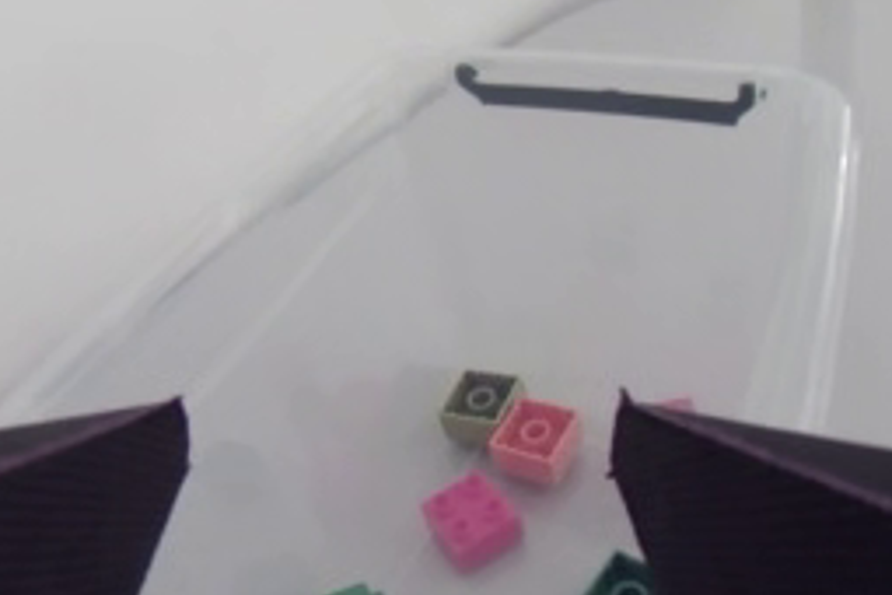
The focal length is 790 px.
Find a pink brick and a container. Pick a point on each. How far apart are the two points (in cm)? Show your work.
Pink brick: at (473, 516), depth ≈ 31.4 cm
Container: at (606, 89), depth ≈ 29.4 cm
Gap in the image plane ≈ 18.1 cm
Depth gap = 31.4 − 29.4 = 2.0 cm
Straight-line distance = √(gap in the image plane² + depth gap²) = √(18.1² + 2.0²) = 18.2 cm
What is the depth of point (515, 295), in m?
0.36
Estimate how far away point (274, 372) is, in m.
0.29
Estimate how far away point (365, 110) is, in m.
0.31
